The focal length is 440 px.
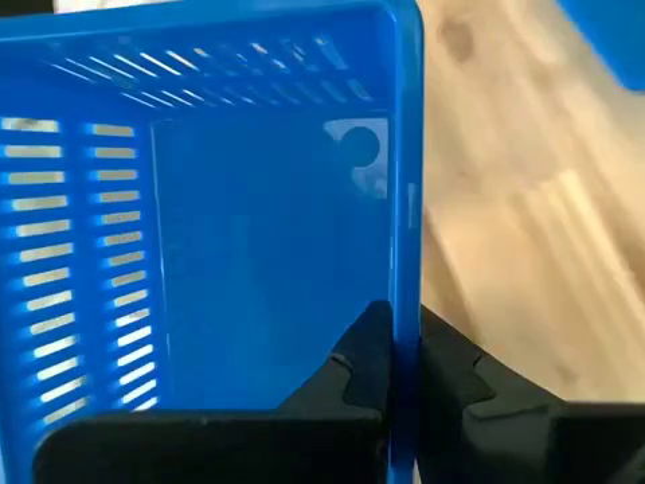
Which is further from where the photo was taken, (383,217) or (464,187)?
(464,187)

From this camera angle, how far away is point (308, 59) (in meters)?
0.112

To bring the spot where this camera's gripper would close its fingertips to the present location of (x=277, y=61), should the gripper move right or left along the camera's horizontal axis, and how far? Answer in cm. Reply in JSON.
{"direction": "left", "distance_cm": 3.1}

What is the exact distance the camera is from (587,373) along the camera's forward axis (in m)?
0.217

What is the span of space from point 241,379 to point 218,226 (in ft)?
0.205

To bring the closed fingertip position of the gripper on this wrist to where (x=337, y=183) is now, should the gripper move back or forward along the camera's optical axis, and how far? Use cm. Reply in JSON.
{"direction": "forward", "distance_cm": 5.1}

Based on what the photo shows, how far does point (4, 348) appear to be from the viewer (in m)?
0.134

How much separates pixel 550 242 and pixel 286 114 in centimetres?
16.3

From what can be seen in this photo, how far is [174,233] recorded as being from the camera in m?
0.180

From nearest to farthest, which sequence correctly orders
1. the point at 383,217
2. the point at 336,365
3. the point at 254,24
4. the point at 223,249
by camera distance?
1. the point at 336,365
2. the point at 254,24
3. the point at 383,217
4. the point at 223,249

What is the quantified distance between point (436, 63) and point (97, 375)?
253mm

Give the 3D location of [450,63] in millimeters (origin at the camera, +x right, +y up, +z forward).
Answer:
(82, 114, 272)

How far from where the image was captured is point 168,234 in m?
0.180

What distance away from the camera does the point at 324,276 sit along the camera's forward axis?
16.4cm

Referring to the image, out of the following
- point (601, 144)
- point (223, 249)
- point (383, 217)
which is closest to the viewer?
point (383, 217)

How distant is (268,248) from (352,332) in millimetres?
91

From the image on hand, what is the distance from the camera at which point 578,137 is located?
0.226 meters

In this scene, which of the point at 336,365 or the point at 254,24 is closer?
the point at 336,365

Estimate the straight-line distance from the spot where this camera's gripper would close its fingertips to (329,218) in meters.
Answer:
0.063

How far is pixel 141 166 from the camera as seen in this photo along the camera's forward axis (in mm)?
173

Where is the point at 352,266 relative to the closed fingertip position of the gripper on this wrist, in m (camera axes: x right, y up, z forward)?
(-0.008, 0.011, 0.052)

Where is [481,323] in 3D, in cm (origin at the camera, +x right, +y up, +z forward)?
(9.5, -4.8, 25.1)

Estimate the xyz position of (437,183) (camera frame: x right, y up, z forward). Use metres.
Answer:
(0.073, 0.037, 0.273)

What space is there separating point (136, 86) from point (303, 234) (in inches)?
2.85

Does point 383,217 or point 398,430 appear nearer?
point 398,430

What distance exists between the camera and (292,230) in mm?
166

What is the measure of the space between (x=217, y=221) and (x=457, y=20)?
0.680 ft
